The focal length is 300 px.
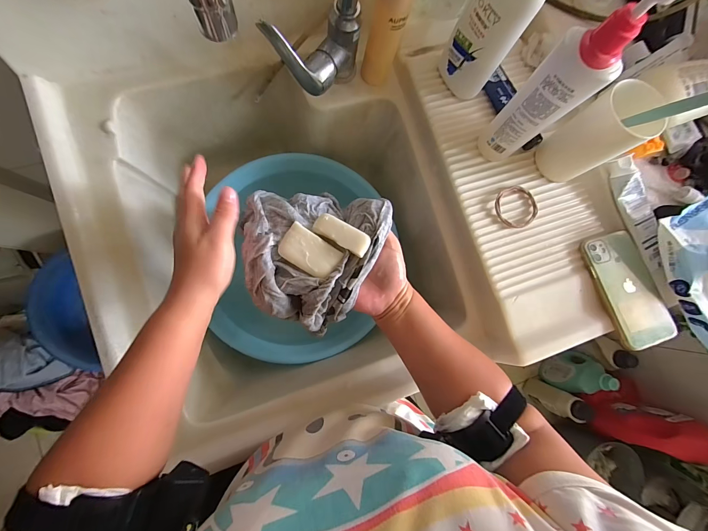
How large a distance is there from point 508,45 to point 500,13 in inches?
1.79

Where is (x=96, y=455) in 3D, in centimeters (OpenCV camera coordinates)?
(-18.5, 13.7, 21.5)

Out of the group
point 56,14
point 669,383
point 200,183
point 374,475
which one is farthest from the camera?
point 669,383

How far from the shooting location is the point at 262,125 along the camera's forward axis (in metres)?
0.547

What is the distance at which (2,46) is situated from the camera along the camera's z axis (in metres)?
0.346

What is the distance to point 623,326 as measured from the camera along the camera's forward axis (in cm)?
38.7

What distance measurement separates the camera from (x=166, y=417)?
25.5 centimetres

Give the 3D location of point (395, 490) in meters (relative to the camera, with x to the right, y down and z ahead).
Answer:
(0.028, 0.151, 0.200)

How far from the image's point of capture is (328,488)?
0.211 meters

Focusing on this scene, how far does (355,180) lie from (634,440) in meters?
1.395

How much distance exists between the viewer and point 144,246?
1.344 ft

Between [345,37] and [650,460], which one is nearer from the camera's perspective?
[345,37]

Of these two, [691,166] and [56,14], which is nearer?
[56,14]

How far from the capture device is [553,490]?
21.4 centimetres

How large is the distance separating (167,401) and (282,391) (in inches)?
8.30

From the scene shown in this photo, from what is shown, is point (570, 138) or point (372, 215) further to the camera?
point (570, 138)

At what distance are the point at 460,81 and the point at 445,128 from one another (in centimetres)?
6.2

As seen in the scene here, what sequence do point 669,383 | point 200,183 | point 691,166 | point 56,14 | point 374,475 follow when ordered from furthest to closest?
point 669,383
point 691,166
point 56,14
point 200,183
point 374,475

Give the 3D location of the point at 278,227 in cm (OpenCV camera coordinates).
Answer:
(-8.0, -4.0, 31.7)

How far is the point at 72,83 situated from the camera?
391mm

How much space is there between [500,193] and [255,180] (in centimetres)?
37.5

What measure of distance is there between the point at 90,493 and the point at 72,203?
1.062ft

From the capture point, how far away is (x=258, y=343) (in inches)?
19.05
